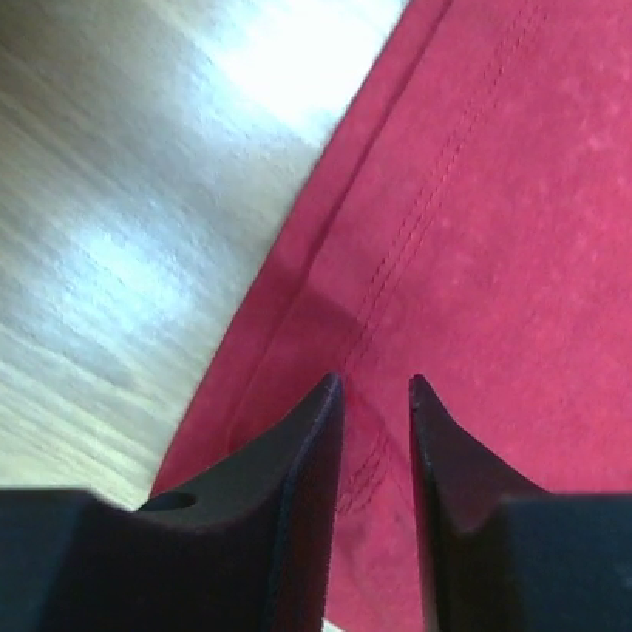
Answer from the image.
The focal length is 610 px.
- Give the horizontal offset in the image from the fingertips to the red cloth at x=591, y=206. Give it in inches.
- Right by 2.5 inches
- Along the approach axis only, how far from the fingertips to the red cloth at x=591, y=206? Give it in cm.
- About 5.5 centimeters
